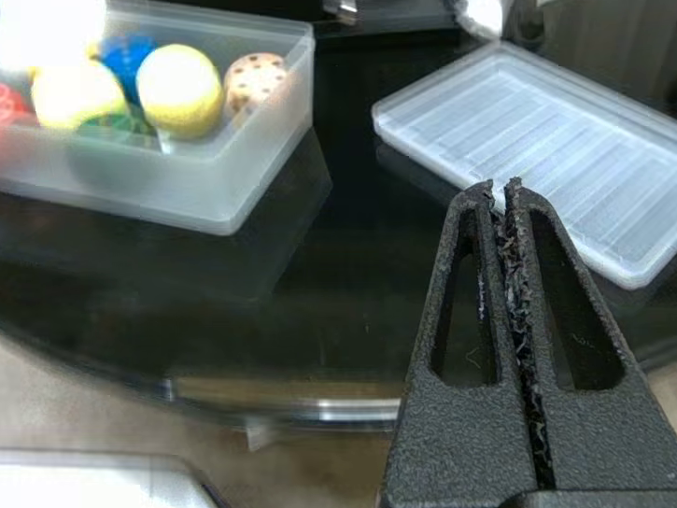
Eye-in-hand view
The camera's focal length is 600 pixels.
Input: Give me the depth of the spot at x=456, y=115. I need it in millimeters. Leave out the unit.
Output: 576
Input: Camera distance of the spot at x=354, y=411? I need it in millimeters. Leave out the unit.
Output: 376
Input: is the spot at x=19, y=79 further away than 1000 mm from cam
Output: no
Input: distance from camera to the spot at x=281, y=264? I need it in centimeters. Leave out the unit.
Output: 45.8
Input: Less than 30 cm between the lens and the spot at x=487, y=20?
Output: no
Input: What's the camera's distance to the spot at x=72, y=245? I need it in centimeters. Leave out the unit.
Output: 48.9
